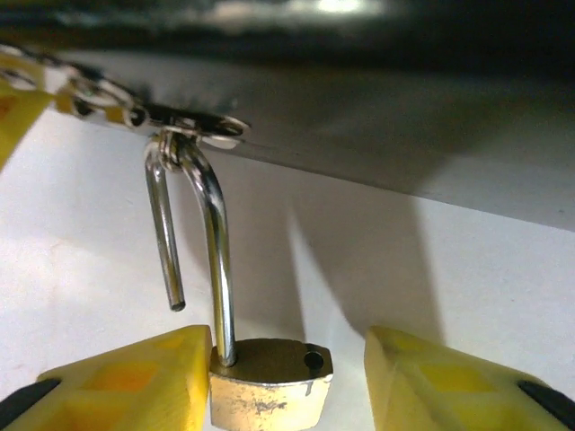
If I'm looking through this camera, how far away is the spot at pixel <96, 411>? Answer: 2.4 inches
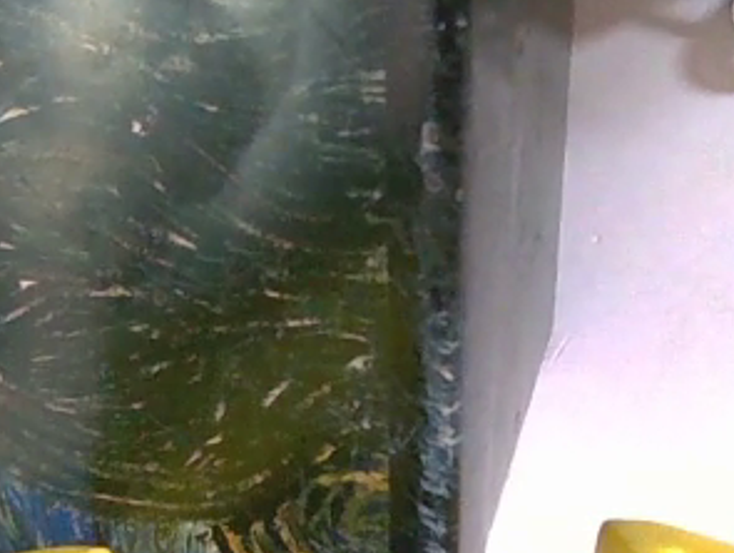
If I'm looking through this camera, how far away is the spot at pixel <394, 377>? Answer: 2.9 inches
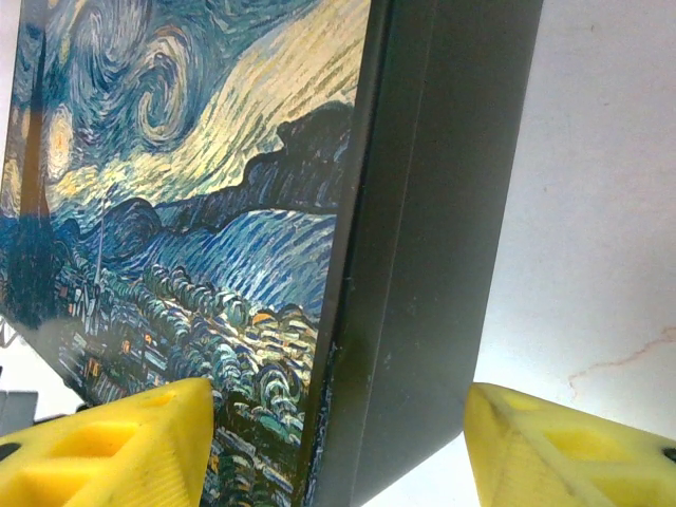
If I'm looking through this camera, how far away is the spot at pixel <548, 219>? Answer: 5.1 inches
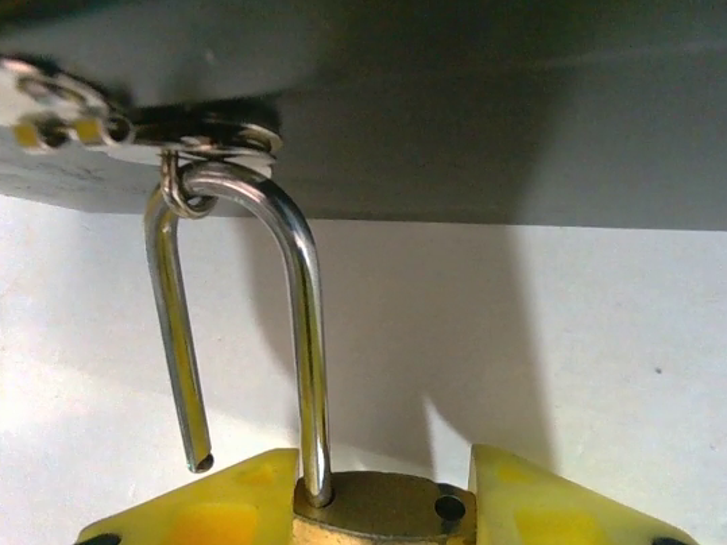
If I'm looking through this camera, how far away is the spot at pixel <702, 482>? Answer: 3.2 inches
